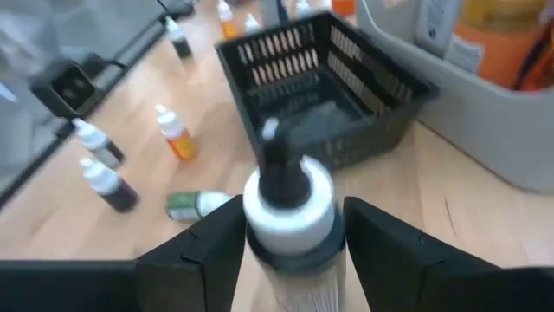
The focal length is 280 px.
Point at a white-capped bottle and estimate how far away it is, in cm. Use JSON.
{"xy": [99, 144], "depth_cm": 23.0}
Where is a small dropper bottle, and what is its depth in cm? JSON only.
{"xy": [108, 185], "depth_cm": 19.5}
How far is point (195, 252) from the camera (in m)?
0.063
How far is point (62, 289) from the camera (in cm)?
3.4
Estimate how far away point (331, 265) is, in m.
0.083
